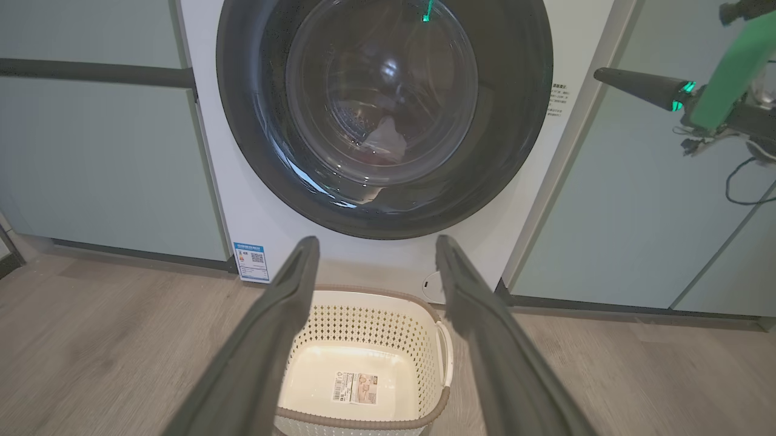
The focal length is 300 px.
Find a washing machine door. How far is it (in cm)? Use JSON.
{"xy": [242, 122], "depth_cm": 46.9}
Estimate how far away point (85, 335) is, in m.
0.61
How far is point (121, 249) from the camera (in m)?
0.71
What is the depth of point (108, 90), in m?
0.49
